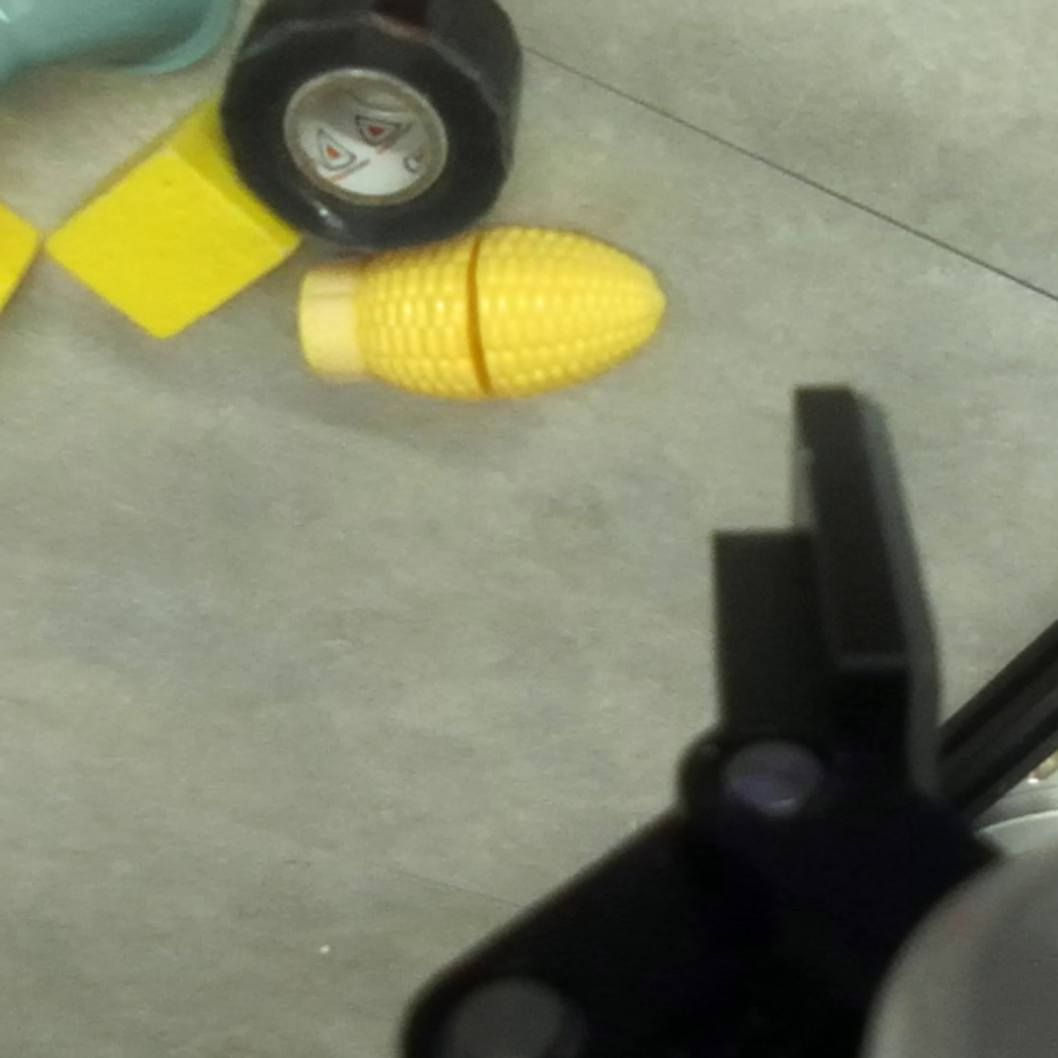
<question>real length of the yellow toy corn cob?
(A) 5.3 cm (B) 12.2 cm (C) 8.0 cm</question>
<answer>C</answer>
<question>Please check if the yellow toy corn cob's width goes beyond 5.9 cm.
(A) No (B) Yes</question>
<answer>A</answer>
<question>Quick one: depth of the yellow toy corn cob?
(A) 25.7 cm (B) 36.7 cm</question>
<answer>B</answer>
